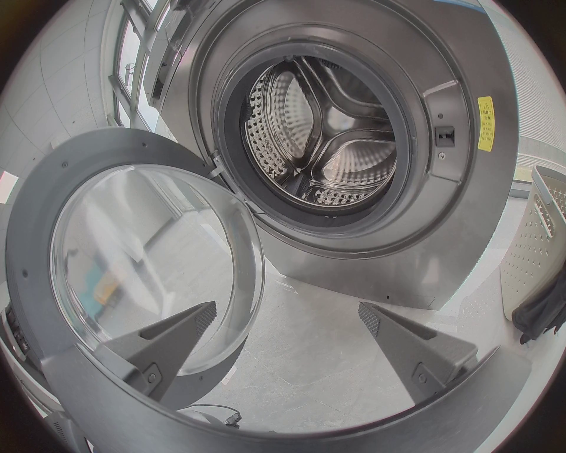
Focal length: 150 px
What distance separates point (335, 287) from the camera? [cm] Return JSON.
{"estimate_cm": 44.1}
How far is the perforated steel drum from where the picture was taken? [cm] Return JSON.
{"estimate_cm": 41.8}
